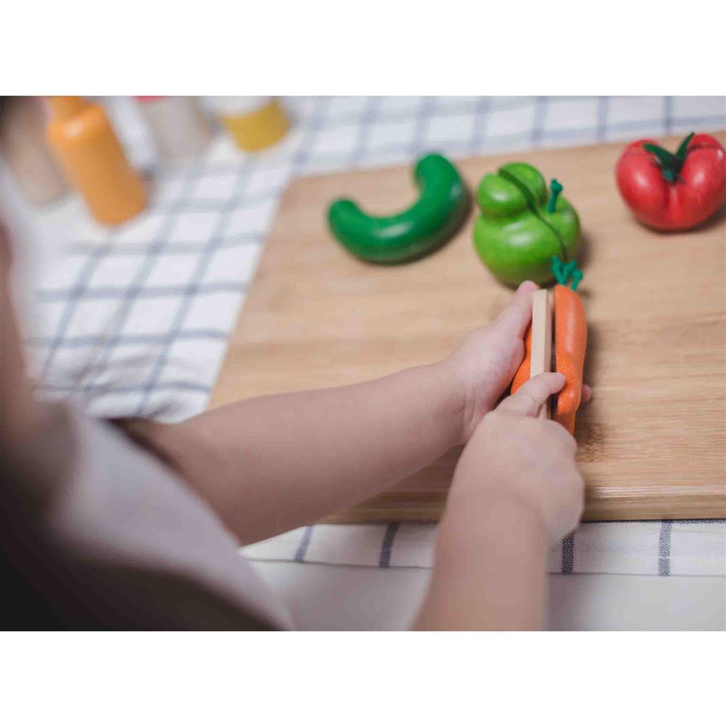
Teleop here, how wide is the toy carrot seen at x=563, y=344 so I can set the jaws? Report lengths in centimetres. 2.9 cm
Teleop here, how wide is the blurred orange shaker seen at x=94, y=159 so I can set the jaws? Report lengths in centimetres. 4.2 cm
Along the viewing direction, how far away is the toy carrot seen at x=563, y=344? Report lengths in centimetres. 59.6 cm
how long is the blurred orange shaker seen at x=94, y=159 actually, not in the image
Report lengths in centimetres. 9.8 cm
